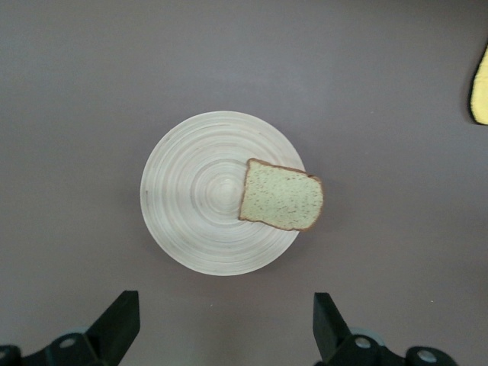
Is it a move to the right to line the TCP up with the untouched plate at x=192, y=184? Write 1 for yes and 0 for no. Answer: 0
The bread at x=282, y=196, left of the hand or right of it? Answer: right
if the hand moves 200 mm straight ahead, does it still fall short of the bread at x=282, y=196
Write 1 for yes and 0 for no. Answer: 1
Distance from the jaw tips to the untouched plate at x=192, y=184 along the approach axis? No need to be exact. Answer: 39 cm
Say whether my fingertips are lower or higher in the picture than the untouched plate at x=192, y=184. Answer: lower
